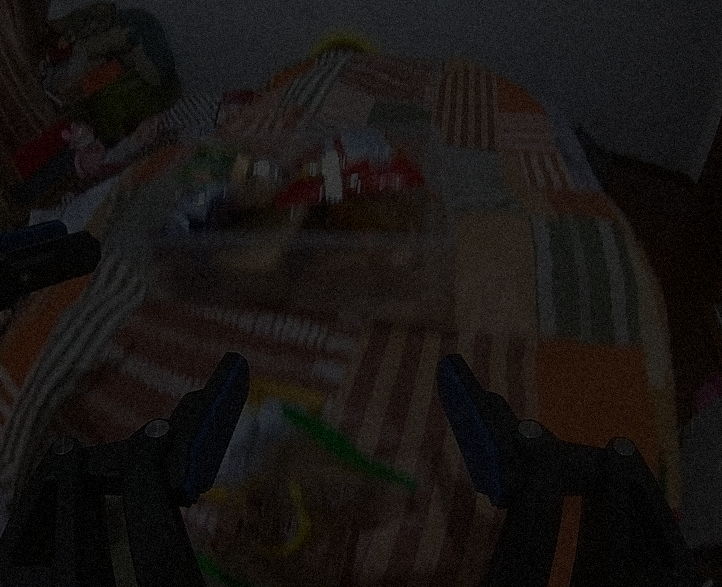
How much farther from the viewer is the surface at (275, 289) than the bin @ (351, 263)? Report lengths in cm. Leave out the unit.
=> 3.3
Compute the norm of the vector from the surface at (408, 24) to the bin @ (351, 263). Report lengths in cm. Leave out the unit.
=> 149.2
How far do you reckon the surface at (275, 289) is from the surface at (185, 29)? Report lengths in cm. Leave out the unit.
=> 178.4
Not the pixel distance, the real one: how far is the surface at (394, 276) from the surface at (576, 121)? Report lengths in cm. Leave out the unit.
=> 178.3
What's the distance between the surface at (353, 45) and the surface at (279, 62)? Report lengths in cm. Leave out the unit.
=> 36.6
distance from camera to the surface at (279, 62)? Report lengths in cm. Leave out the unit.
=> 134.1
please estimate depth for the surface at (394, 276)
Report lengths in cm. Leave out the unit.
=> 20.8
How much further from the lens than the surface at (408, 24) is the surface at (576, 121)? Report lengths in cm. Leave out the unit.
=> 19.7
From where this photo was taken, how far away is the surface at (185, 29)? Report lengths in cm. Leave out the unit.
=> 117.3
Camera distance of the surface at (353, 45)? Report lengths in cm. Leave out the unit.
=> 125.6
